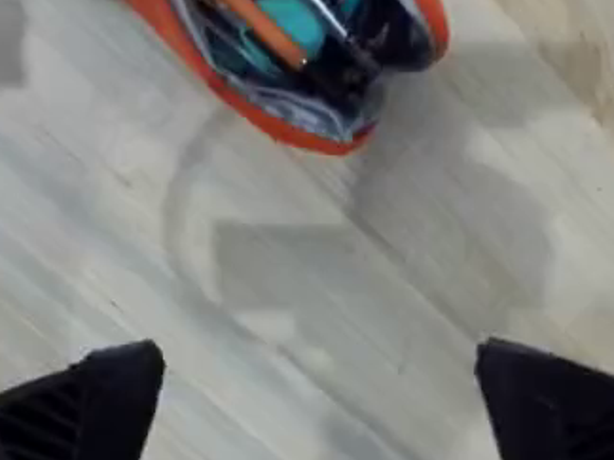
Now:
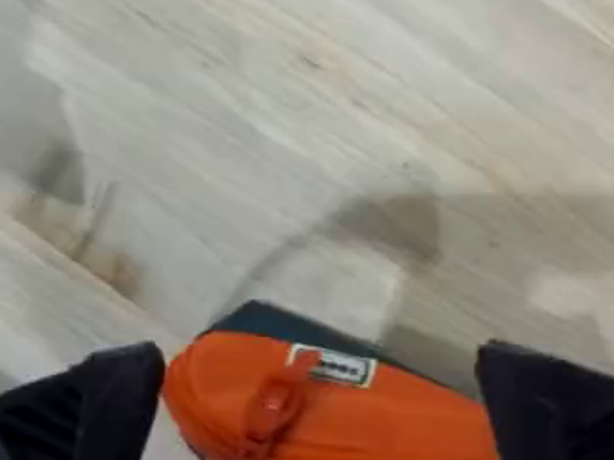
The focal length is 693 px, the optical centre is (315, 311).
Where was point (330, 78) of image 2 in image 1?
out of view
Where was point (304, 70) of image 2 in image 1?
out of view
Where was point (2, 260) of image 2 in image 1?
out of view
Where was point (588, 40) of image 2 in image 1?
out of view
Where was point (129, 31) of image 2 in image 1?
out of view
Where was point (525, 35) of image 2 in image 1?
out of view
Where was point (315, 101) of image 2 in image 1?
out of view
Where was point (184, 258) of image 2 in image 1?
out of view
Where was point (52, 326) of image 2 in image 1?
out of view
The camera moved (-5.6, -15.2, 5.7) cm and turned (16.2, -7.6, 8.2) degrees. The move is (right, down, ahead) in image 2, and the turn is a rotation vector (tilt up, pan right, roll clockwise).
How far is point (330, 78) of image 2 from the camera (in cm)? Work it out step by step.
Match in image 1: out of view, so can't triangulate
Estimated depth ≈ 32.8 cm
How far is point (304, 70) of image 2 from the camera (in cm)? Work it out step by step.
Match in image 1: out of view, so can't triangulate
Estimated depth ≈ 32.9 cm
